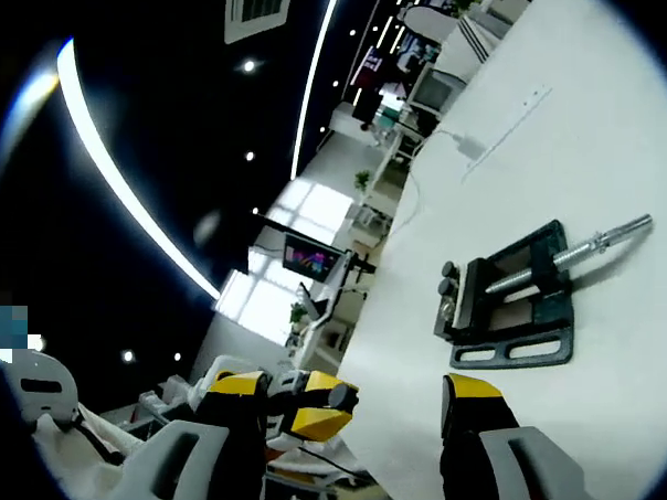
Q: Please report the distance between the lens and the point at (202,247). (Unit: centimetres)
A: 115.6
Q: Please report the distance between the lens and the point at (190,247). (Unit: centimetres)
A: 301.3
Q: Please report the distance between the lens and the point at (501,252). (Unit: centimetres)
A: 22.0
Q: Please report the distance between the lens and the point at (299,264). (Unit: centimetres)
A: 102.8
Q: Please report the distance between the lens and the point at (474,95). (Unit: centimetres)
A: 54.2
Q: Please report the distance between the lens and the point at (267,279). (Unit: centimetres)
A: 449.4
